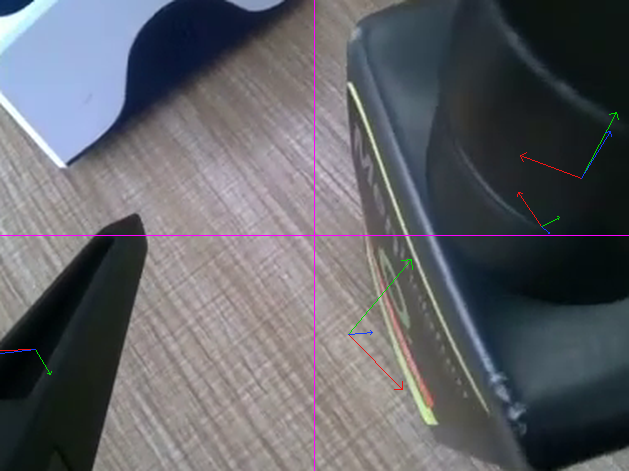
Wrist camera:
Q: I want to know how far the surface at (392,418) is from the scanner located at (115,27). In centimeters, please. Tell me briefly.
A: Straight line: 13.8cm.
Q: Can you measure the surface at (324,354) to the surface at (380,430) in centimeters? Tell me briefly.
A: ~2.7cm
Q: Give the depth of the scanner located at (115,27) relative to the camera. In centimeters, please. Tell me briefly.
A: The camera is 15.8cm from the scanner located at (115,27).
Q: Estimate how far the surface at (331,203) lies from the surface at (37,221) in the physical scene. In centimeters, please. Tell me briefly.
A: I'd say 10.1cm.
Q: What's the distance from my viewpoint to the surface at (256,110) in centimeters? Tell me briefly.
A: 18.7cm or so.
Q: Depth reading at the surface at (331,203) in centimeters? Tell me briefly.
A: 17.4cm, roughly.
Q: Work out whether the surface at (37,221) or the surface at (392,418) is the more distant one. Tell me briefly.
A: The surface at (37,221) sits farther back.
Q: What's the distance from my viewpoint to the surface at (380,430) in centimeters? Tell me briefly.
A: It's roughly 15.2cm from the lens.
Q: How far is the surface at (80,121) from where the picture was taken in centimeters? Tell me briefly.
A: It's roughly 17.2cm from the lens.
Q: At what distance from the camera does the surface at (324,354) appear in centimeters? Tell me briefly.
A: 16.0cm, roughly.
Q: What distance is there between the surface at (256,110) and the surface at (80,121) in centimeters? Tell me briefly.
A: Roughly 5.7cm in a straight line.
